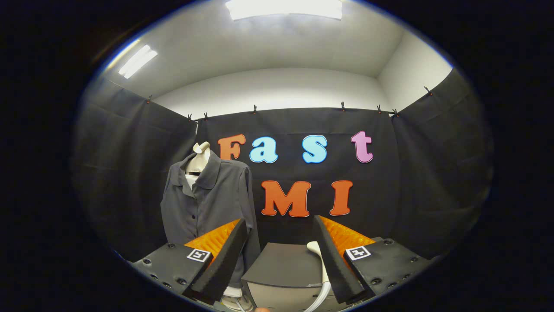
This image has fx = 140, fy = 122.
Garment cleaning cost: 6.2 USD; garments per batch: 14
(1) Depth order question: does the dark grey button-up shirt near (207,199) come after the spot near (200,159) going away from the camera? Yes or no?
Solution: no
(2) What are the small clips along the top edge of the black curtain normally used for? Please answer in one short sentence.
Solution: Such clips are normally used to hold fabric in place.
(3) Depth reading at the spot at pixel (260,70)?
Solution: 73.1 inches
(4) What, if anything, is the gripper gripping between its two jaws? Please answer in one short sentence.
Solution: The jaws are open and do not appear to be gripping anything.
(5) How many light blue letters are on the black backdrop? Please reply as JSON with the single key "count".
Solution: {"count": 2}
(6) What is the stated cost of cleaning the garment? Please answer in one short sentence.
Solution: The stated cleaning cost is 6.2 USD.
